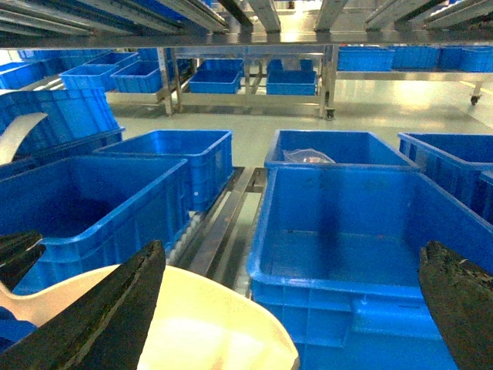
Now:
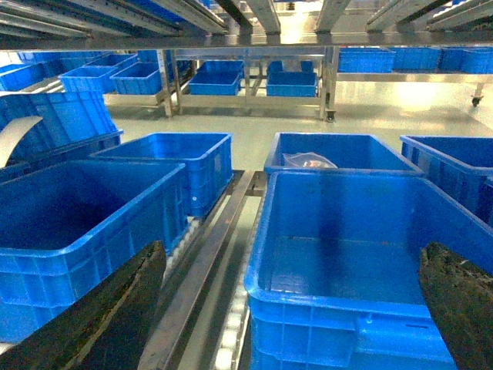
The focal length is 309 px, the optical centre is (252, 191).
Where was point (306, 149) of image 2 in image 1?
[305, 145]
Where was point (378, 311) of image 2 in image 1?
[372, 292]
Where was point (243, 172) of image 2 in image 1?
[243, 168]
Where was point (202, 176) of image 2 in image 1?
[203, 171]
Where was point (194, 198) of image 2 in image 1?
[196, 193]
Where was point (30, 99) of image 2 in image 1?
[34, 95]
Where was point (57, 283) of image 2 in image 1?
[69, 269]
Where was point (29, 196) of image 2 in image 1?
[35, 191]
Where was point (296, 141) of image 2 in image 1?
[295, 138]
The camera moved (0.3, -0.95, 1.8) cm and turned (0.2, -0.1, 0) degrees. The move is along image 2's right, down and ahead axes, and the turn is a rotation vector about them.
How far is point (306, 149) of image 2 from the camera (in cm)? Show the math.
In image 1: (305, 145)
Lens distortion: small
Corrected for the turn = (305, 145) rotated by (-0.2, 0.1, 0) degrees = (306, 146)
Parallax in y = 146 - 149 = -3 px, too small to triangulate
Depth by eye ≈ 106.6 cm
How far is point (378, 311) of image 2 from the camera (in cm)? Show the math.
In image 1: (372, 292)
Lens distortion: small
Corrected for the turn = (372, 292) rotated by (-0.2, 0.1, 0) degrees = (373, 293)
Parallax in y = 293 - 311 = -18 px
Pixels from centre = 293 - 191 = 102 px
Depth = (focal length · move down - pixels from centre · move ahead) / parallax = (309 · (-0.95) - 102 · 1.8) / (-18) = (-293.55 - 183.6) / (-18) = -477.15 / (-18) = 26.5 cm
